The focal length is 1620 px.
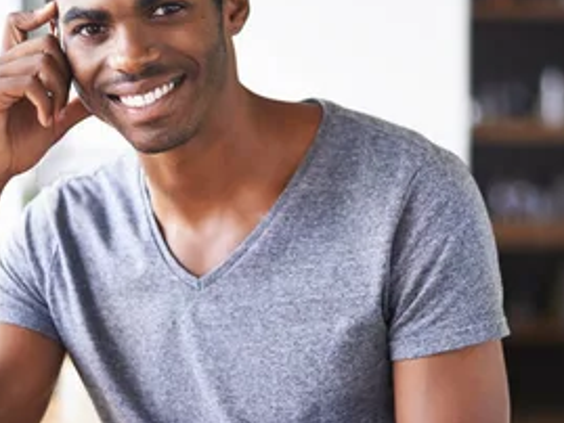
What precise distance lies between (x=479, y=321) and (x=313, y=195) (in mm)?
220

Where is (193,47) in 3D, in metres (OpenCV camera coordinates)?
(-0.09, -0.17, 1.66)

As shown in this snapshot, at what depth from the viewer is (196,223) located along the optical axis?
1.70 m

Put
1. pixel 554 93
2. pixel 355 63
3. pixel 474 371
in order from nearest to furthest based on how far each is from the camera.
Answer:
pixel 474 371
pixel 355 63
pixel 554 93

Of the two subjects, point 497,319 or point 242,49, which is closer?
point 497,319

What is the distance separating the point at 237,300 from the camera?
1625 mm

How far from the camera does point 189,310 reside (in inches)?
64.5

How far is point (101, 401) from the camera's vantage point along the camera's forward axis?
1740 millimetres

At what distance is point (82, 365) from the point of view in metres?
1.73

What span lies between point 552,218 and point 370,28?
3.68 m

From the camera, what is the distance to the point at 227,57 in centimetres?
172

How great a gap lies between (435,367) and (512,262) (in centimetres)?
586

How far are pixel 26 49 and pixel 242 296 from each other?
36cm

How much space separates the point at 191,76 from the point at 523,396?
590 centimetres

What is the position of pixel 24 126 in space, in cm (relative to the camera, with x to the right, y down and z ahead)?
(-28, -9, 177)

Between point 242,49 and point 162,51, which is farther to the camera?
point 242,49

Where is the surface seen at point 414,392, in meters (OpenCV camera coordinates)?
(0.13, 0.18, 1.57)

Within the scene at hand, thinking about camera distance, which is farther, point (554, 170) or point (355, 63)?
point (554, 170)

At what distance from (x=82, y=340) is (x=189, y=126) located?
0.25 metres

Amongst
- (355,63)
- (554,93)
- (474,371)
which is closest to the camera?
(474,371)

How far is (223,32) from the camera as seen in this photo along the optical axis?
5.61 feet

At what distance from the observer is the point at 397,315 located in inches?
62.9

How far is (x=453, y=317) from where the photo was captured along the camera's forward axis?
1.57m
